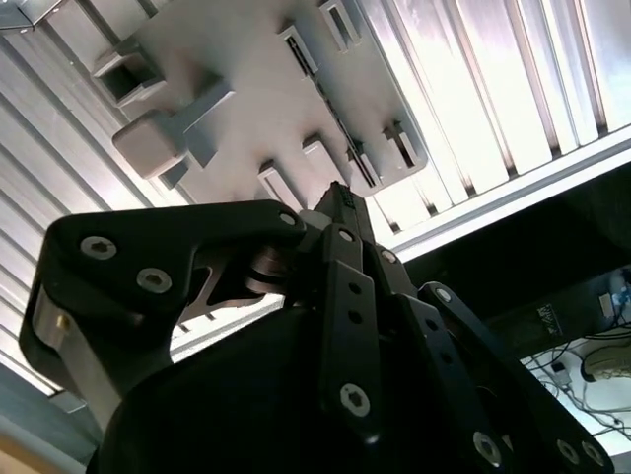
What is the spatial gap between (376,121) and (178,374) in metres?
0.301

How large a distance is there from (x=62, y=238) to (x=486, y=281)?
126.0 centimetres

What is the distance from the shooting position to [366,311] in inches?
3.56

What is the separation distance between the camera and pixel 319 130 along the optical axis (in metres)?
0.336

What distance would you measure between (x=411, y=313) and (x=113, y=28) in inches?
13.04

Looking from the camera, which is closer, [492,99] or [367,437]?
[367,437]

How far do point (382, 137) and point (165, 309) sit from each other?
0.295 m

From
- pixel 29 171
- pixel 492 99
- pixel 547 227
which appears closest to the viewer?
pixel 492 99

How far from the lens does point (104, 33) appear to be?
307 millimetres

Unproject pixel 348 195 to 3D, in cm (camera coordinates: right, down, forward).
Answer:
(1.4, -1.6, 15.9)

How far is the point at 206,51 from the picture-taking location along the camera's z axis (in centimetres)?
30.7

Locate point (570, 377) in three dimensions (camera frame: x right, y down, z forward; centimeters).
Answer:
(100.4, 56.4, 151.4)

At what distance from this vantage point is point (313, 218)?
135 mm

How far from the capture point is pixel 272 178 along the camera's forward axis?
0.350m

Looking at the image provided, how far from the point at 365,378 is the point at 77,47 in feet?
1.183

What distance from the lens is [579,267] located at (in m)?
1.053

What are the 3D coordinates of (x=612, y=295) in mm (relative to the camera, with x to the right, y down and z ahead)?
(788, 164, 1020)

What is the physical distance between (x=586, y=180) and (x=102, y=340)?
414mm

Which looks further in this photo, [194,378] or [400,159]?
[400,159]

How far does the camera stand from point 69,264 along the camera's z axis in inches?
2.83

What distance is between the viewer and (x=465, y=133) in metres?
0.341

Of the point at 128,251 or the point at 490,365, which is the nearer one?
the point at 128,251

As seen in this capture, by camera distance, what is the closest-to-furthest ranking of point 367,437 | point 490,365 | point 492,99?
point 367,437 → point 490,365 → point 492,99
